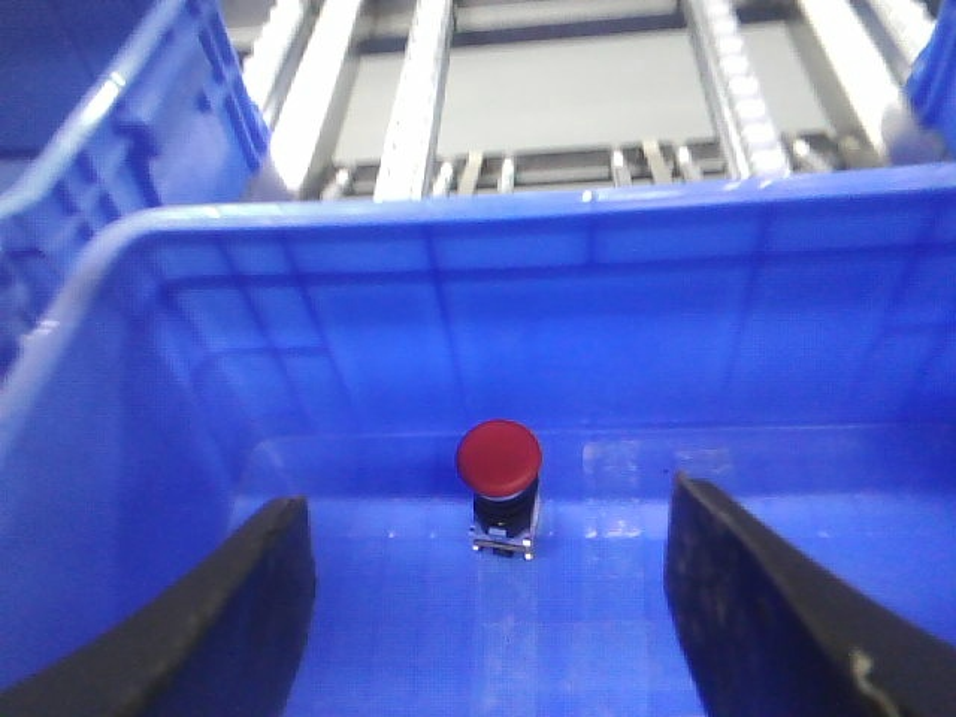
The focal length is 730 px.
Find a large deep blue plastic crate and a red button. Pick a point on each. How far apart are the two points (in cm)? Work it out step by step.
Large deep blue plastic crate: pixel (752, 335), depth ≈ 35.1 cm
Red button: pixel (499, 454), depth ≈ 33.0 cm
Gap across the image ≈ 13.2 cm
Depth gap = 35.1 - 33.0 = 2.1 cm
Total distance = sqrt(gap across the image^2 + depth gap^2) = sqrt(13.2^2 + 2.1^2) = 13.4 cm
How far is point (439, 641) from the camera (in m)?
0.360
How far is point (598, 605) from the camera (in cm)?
36.3
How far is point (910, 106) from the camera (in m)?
0.579
